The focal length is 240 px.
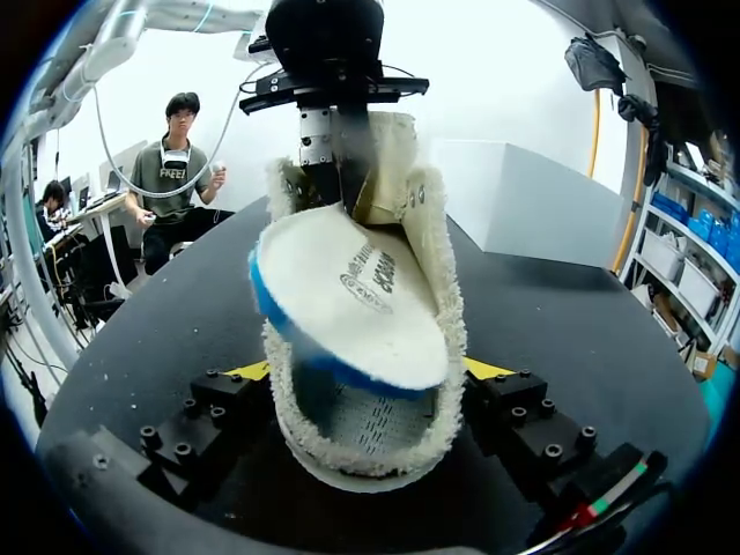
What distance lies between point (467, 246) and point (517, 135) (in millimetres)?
1479

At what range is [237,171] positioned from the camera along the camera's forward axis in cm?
137.8

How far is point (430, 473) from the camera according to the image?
0.078 metres

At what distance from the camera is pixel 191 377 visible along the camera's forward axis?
0.103m

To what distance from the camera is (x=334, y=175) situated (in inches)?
5.63

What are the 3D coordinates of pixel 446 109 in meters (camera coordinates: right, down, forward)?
(0.449, -0.993, 1.157)

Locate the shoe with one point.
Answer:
[434, 279]

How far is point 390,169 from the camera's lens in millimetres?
141

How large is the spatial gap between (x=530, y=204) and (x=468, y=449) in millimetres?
285

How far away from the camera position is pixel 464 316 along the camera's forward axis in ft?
0.577

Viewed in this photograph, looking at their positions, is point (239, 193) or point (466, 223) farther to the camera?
point (239, 193)

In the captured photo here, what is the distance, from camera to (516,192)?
0.246 m

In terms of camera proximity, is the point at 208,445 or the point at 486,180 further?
the point at 486,180

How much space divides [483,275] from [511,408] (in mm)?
191

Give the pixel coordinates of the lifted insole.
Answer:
(348, 301)

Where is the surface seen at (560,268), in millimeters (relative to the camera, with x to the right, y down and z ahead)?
(268, -10, 271)

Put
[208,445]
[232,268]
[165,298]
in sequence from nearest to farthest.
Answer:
[208,445], [165,298], [232,268]

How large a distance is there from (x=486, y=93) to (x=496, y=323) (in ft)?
5.210

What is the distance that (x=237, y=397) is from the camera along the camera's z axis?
6.1 cm
